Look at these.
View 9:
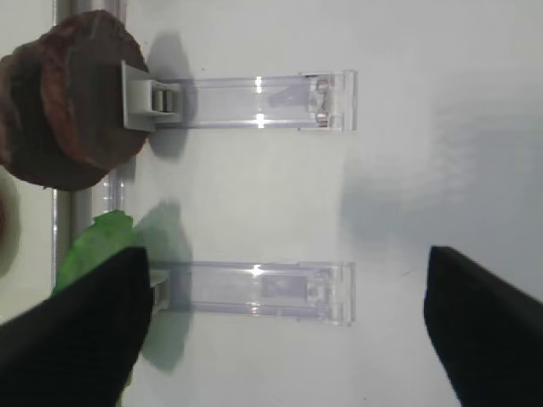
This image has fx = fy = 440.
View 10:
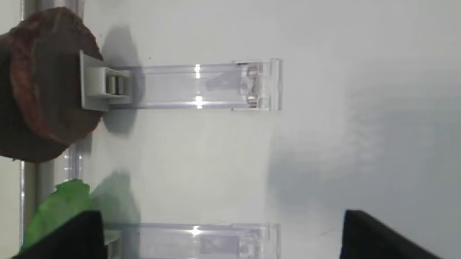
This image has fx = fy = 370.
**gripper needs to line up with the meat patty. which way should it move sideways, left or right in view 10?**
left

